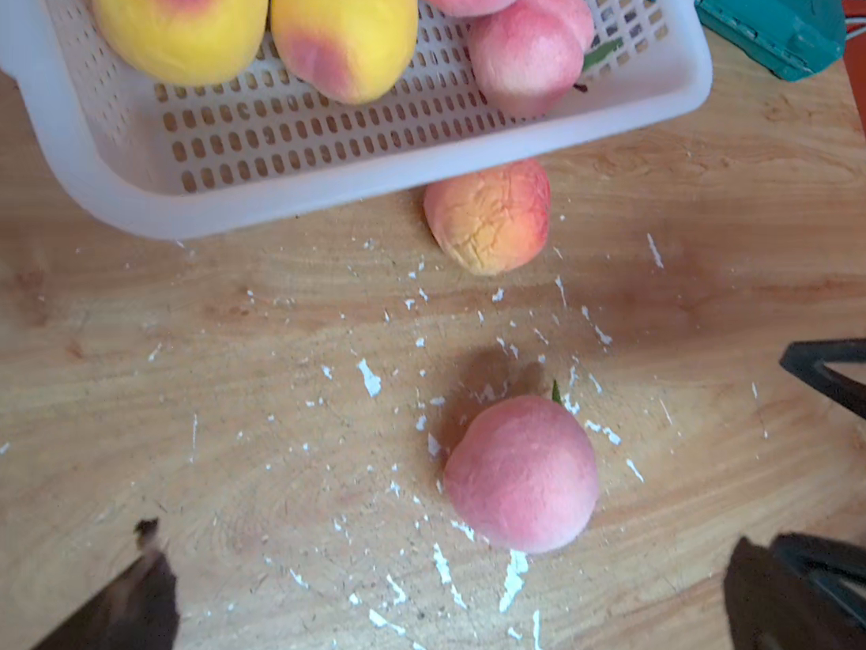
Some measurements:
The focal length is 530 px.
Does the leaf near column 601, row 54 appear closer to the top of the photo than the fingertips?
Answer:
yes
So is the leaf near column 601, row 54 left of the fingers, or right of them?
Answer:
right
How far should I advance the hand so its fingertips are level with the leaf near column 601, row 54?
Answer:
0.326 m
